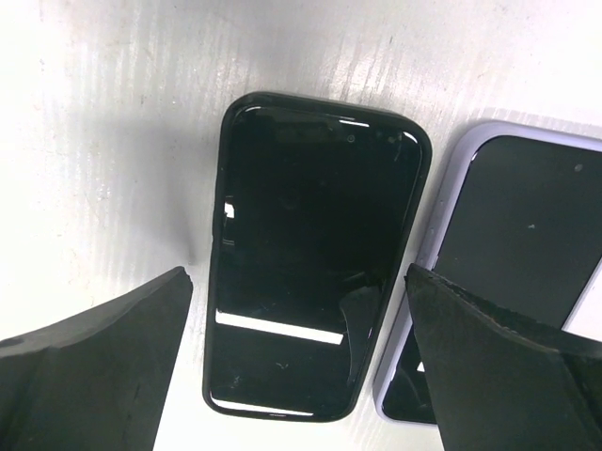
Which way would a fan aimed from the black-cased phone @ (315, 254) at the lavender phone @ (517, 244) push the air, right or left as seen by the camera? Right.
If a tool must reach the black-cased phone @ (315, 254) from the side not facing the lavender phone @ (517, 244), is that left or right, from the camera's view? Left.
